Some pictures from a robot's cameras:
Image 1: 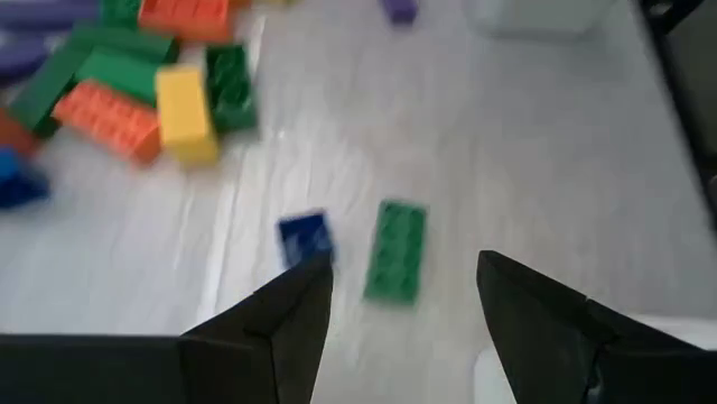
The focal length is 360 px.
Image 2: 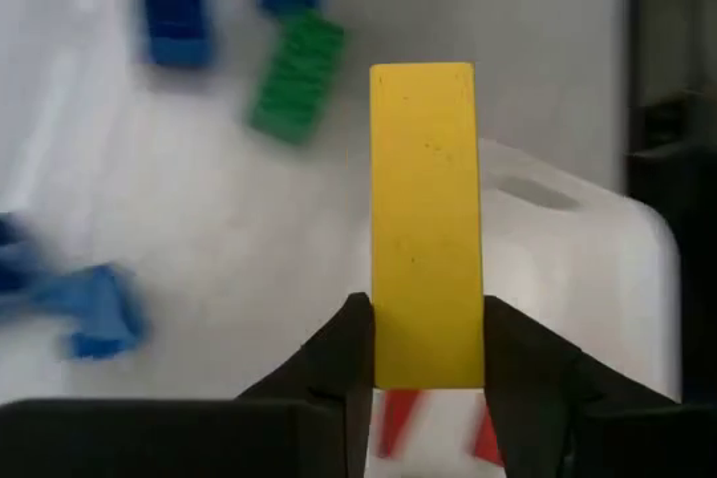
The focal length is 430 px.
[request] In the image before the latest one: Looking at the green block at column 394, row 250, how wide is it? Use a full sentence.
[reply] The real-world width of the green block at column 394, row 250 is close to 3.2 cm.
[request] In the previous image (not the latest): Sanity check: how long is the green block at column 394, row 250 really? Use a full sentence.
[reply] A ruler laid along the green block at column 394, row 250 would read about 6.6 cm.
